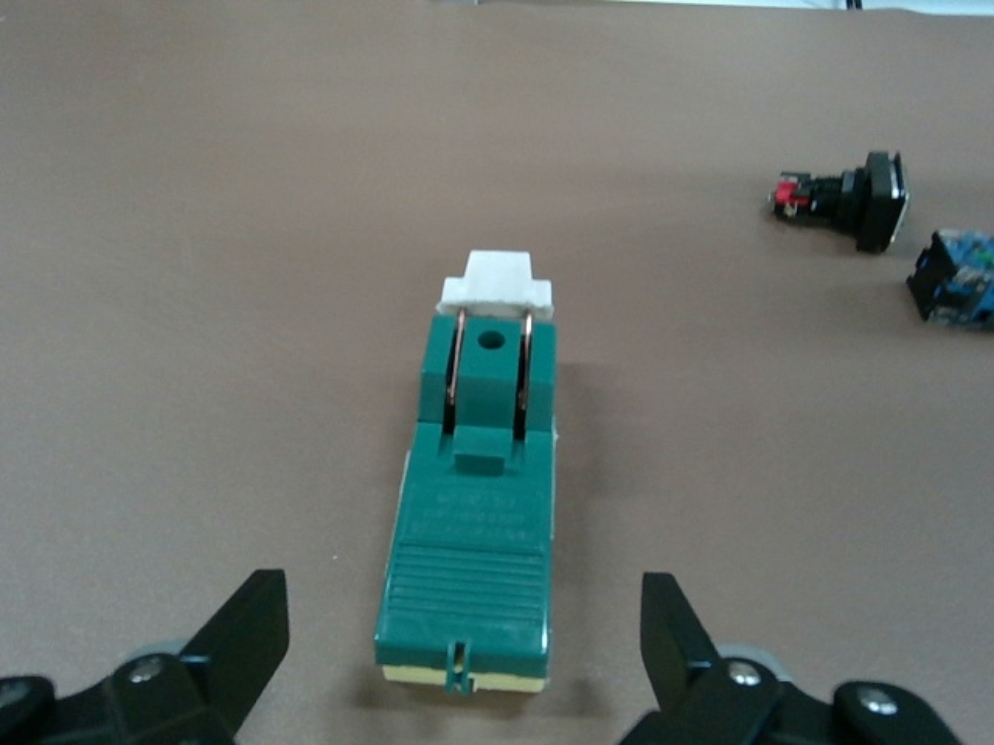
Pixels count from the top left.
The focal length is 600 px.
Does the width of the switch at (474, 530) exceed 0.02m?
yes
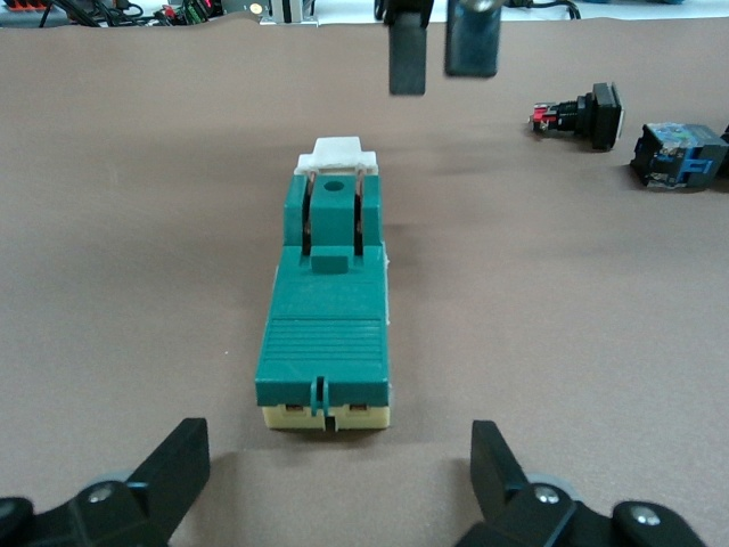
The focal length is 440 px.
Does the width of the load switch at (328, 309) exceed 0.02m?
yes
